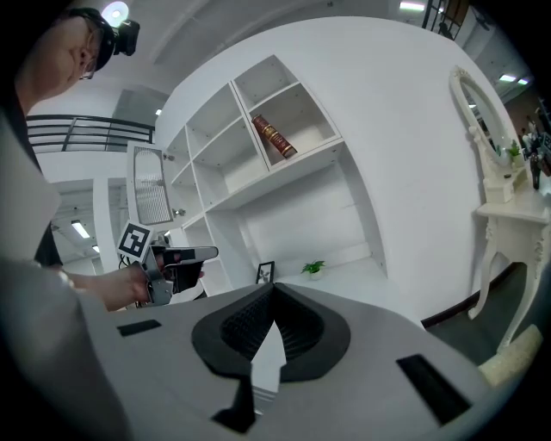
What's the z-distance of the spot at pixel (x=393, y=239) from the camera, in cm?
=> 41.6
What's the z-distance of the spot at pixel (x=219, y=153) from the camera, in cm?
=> 69.6
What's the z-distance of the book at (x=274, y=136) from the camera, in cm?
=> 42.2
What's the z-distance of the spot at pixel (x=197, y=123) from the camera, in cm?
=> 69.3
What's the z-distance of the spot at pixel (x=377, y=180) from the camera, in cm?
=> 42.0
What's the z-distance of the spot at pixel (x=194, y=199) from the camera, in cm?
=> 89.2
